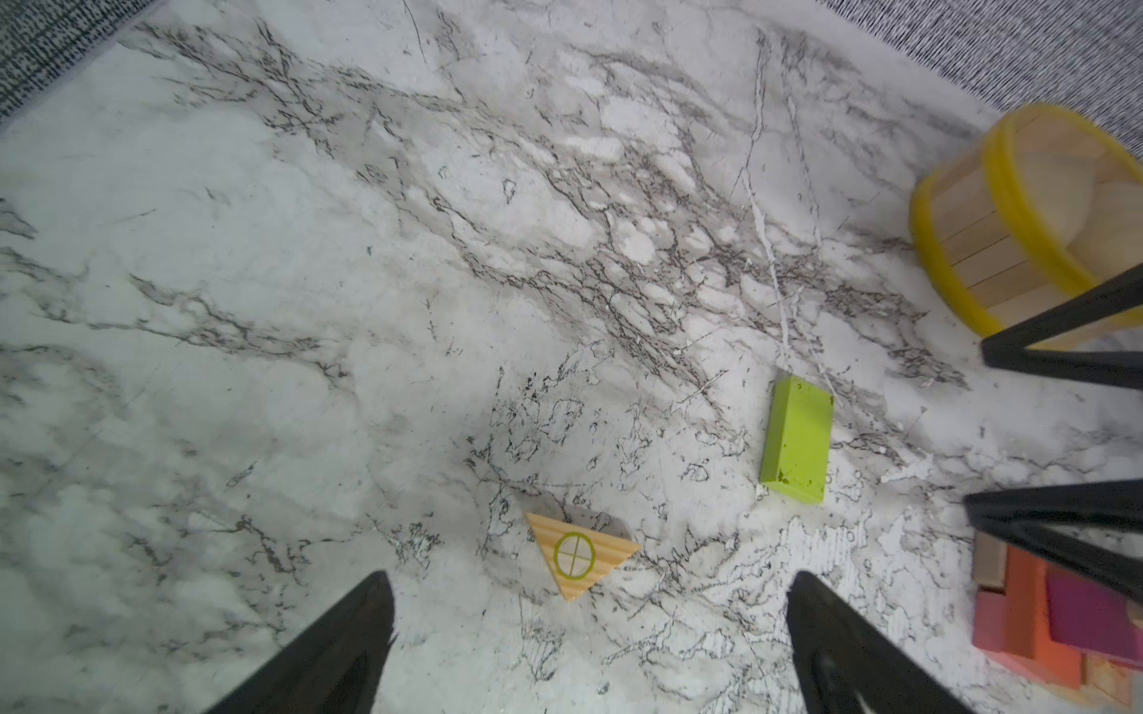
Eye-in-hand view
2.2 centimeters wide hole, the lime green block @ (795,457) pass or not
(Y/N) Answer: N
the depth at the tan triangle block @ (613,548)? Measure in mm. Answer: 180
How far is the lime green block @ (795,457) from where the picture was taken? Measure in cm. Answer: 21.5
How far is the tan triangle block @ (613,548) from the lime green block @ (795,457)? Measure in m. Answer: 0.111
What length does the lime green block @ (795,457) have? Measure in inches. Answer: 2.4
